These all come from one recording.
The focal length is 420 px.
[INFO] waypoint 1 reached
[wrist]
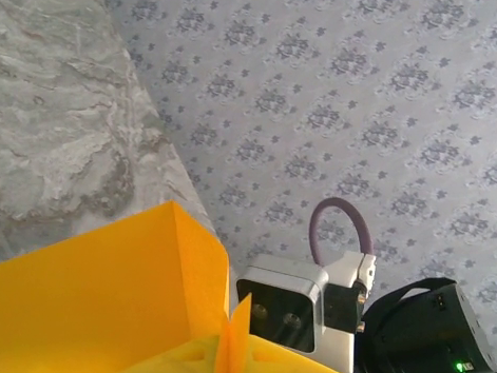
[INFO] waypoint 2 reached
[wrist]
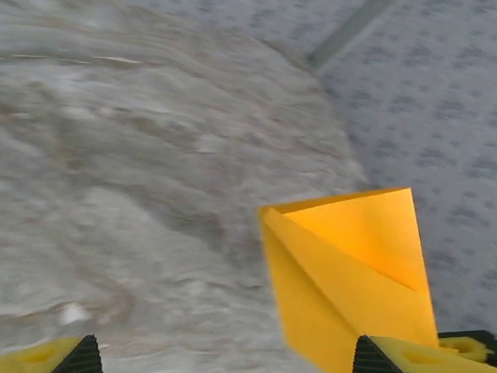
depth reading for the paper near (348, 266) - 22.3 centimeters.
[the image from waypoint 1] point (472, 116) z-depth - 54.5 centimeters.
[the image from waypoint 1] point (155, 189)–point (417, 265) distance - 40.1 centimeters.
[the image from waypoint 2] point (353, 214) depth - 22.2 centimeters.
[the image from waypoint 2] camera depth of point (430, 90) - 76.3 centimeters.
